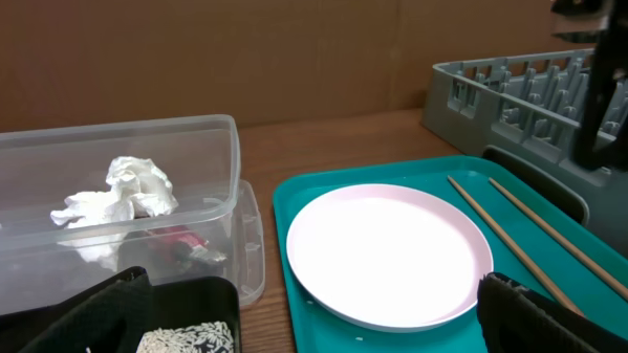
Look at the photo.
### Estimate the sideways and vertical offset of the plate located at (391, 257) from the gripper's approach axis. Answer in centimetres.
right 7.1 cm and down 14.9 cm

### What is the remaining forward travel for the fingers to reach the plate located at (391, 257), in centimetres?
roughly 18.3 cm

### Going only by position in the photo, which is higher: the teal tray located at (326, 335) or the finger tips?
the finger tips

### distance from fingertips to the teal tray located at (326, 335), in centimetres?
roughly 19.1 cm

